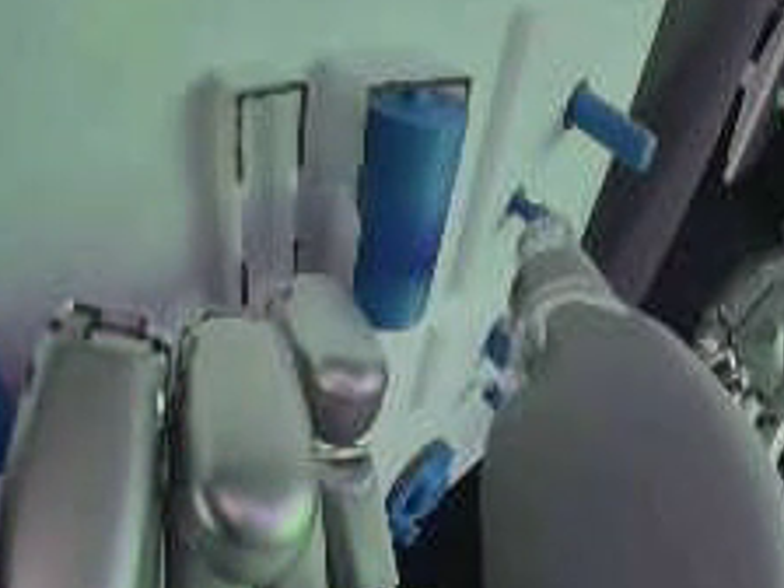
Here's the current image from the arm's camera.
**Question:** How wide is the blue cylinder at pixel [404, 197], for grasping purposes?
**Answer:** 2.6 cm.

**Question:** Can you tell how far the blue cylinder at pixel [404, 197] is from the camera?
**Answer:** 12.7 cm.

